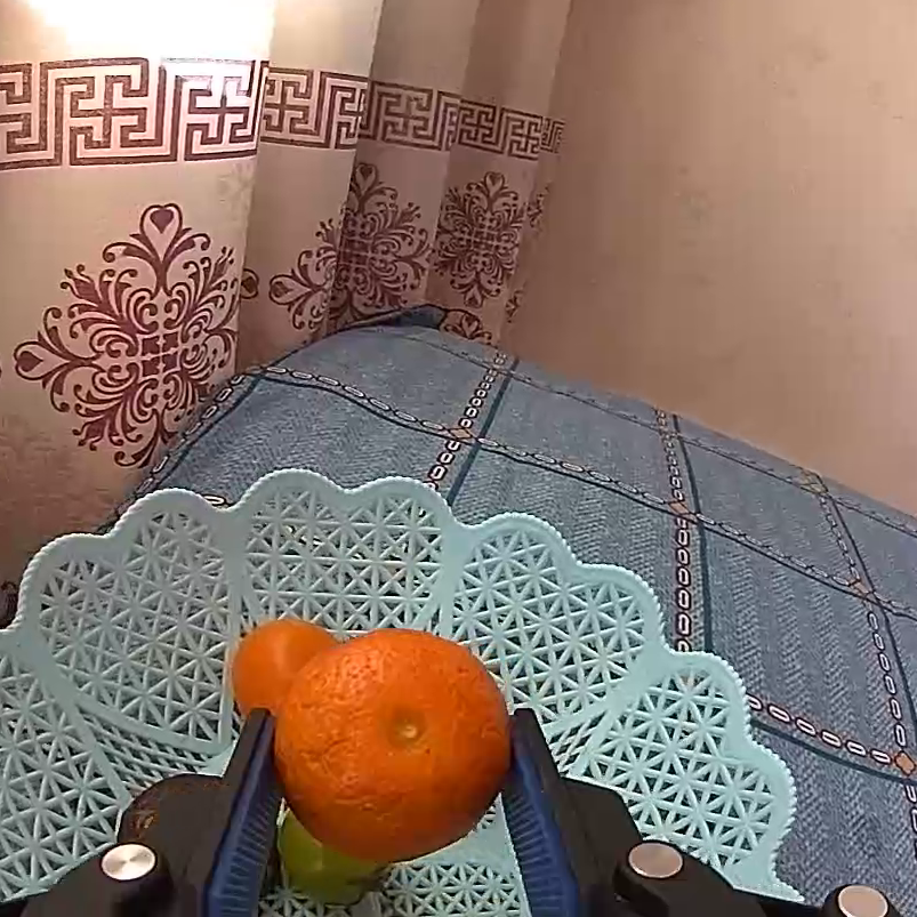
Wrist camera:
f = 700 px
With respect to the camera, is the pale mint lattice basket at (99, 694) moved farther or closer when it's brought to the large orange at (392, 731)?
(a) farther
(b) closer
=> (b)
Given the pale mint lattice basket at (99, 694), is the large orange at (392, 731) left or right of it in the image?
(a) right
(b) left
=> (a)
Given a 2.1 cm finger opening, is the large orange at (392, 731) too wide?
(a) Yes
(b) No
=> (a)
